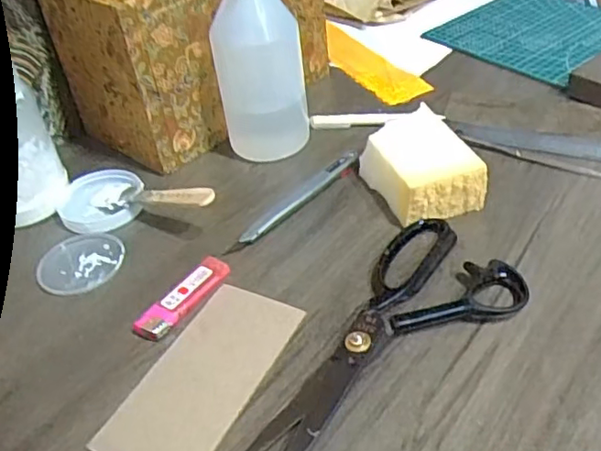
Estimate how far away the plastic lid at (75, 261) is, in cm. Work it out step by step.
Opposite edges: (39, 287), (121, 241)
Real span parallel to the image plane ≈ 7.3 cm
Span in pixels = √((121 − 39)² + (287 − 241)²) = 94 px
Focal length ≈ 610 px
Distance from the camera = focal length × real span ÷ span in pixels = 610 × 7.3 ÷ 94 = 47.4 cm
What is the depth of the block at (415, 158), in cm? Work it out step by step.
Opposite edges: (387, 122), (466, 214)
Real span parallel to the image plane ≈ 10.3 cm
Span in pixels = √((466 − 387)² + (214 − 122)²) = 121 px
Distance from the camera = focal length × real span ÷ span in pixels = 610 × 10.3 ÷ 121 = 51.9 cm
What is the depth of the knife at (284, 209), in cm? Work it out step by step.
Opposite edges: (230, 253), (357, 153)
Real span parallel to the image plane ≈ 13.7 cm
Span in pixels = √((357 − 230)² + (253 − 153)²) = 162 px
Distance from the camera = focal length × real span ÷ span in pixels = 610 × 13.7 ÷ 162 = 51.6 cm
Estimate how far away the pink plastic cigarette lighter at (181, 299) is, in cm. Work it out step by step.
Opposite edges: (140, 337), (223, 261)
Real span parallel to the image plane ≈ 8.0 cm
Span in pixels = √((223 − 140)² + (337 − 261)²) = 113 px
Distance from the camera = focal length × real span ÷ span in pixels = 610 × 8.0 ÷ 113 = 43.2 cm
